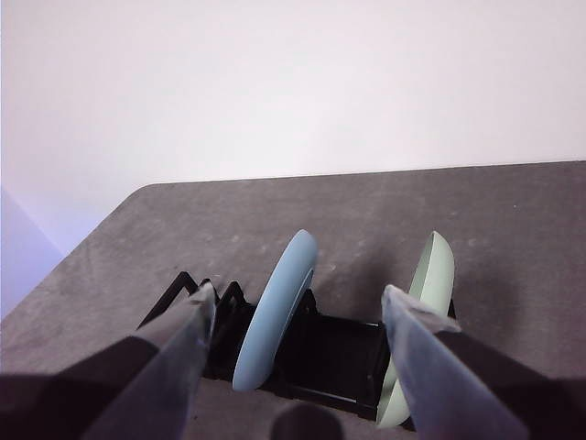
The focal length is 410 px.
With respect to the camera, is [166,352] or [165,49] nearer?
[166,352]

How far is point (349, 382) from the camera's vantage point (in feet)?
1.615

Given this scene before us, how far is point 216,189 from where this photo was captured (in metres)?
0.972

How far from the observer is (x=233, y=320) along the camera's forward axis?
1.983ft

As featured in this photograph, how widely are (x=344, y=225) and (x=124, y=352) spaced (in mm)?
653

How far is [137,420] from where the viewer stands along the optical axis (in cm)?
8.4

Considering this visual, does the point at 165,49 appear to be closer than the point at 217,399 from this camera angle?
No

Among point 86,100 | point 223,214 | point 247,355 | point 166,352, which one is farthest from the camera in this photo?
point 86,100

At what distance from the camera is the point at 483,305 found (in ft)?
1.711

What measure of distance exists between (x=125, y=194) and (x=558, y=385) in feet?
4.003

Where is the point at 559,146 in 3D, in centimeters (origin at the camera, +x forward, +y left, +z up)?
(67.5, -42.2, 11.8)

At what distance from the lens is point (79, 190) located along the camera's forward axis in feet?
3.968

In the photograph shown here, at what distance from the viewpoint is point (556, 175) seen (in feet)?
2.163

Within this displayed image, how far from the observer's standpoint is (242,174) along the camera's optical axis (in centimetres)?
96.5

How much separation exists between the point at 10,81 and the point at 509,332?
1.182 m

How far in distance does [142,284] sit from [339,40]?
0.556m

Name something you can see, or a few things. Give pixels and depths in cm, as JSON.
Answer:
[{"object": "rack", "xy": [320, 352], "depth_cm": 53.6}, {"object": "blue plate", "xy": [276, 316], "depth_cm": 40.2}, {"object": "green plate", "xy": [439, 276], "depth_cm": 34.7}]

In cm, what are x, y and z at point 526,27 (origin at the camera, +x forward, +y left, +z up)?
(58.6, -31.9, 27.0)
